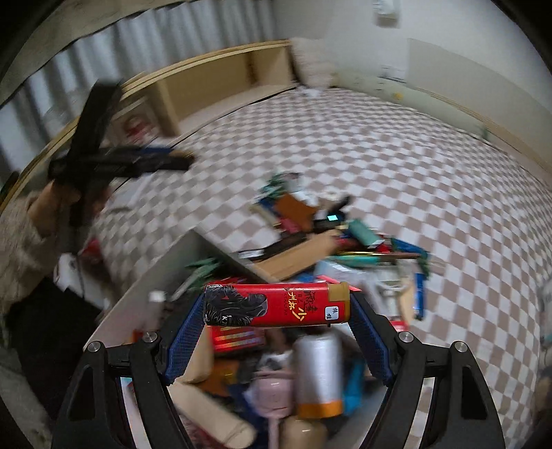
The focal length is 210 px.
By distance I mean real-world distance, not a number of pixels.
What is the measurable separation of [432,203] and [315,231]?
311mm

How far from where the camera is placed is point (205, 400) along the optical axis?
0.17 metres

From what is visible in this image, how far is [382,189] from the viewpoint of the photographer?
17.82 inches

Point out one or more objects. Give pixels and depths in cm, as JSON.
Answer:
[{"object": "white open container", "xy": [145, 294], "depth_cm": 24.9}, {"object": "red printed box", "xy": [276, 305], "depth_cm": 10.1}]

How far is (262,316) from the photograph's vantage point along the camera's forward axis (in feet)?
0.33

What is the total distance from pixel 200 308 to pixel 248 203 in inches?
15.36

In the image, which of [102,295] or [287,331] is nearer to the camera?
[287,331]

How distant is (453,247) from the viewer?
0.33 m

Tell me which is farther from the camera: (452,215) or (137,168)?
(452,215)

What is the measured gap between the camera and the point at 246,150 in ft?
2.00

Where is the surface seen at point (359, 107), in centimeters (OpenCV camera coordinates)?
(37.1, -59.6, 79.1)

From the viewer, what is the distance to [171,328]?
0.07 m

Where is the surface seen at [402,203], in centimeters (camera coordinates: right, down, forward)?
(27.8, -7.6, 41.6)

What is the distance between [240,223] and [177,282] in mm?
200

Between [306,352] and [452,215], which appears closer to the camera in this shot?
[306,352]

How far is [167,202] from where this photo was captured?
0.48m

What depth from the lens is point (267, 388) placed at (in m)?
0.17

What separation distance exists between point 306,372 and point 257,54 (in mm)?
1380
